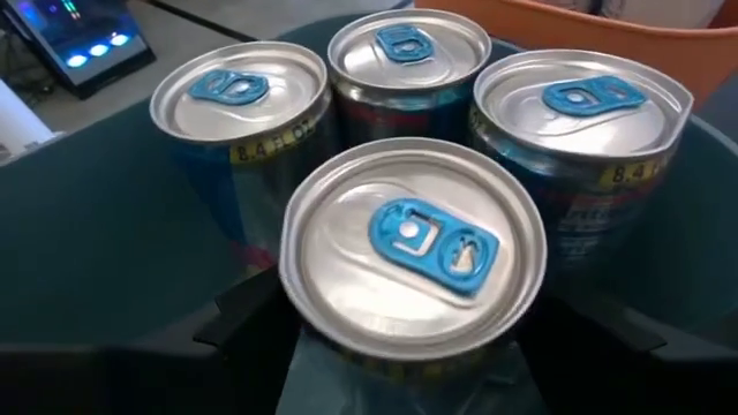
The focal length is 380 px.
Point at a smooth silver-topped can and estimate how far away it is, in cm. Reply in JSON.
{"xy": [408, 55], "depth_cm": 11.9}
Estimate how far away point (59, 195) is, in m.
0.132
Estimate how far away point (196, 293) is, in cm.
19.2
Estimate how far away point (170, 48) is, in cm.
227.7
